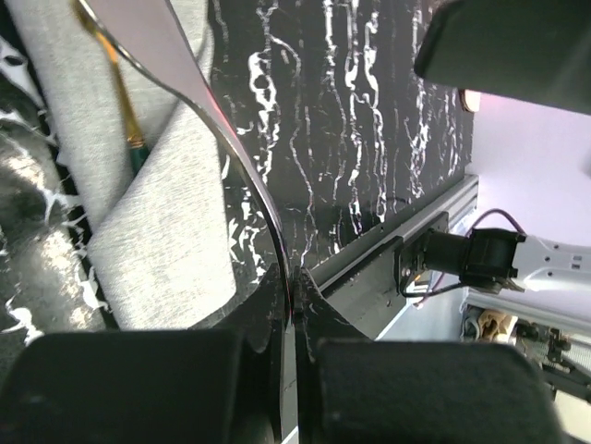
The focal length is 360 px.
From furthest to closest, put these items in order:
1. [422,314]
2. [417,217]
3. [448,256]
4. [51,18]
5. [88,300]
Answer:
[422,314]
[417,217]
[448,256]
[88,300]
[51,18]

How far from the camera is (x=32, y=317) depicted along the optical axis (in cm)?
18.6

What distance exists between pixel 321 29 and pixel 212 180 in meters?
0.191

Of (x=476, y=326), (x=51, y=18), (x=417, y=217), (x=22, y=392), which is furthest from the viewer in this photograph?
(x=476, y=326)

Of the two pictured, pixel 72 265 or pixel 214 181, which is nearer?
pixel 72 265

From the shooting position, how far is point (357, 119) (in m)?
0.391

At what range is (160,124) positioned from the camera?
204 millimetres

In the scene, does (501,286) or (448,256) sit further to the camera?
(448,256)

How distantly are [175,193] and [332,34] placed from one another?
0.229 meters

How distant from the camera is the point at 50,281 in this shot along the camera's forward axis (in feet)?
0.624

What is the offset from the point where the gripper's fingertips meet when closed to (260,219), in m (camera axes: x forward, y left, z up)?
(0.154, 0.028, 0.024)

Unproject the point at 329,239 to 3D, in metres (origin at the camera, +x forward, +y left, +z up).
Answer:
(0.386, -0.035, -0.015)

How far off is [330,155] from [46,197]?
0.249m

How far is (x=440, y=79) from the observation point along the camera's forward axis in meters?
0.073

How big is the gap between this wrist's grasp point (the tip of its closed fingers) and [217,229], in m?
0.104

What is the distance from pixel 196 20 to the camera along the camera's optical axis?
203 millimetres

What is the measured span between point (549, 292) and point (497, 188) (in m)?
0.250

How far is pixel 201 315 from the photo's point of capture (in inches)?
9.38

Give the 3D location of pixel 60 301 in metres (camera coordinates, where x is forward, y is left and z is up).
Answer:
(0.195, 0.129, -0.041)

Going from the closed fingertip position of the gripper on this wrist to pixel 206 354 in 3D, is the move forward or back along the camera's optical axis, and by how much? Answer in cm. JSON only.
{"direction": "back", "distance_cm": 11.0}

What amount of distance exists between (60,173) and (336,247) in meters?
0.275

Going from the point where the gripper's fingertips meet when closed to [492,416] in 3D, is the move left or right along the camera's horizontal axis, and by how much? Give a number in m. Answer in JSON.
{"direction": "right", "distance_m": 0.018}

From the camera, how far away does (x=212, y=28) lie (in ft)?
0.787

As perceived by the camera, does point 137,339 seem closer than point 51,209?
Yes

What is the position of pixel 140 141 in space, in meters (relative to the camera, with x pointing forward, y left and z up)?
(0.195, 0.085, 0.046)

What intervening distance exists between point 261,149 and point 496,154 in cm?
64.2

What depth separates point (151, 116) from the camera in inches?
7.91
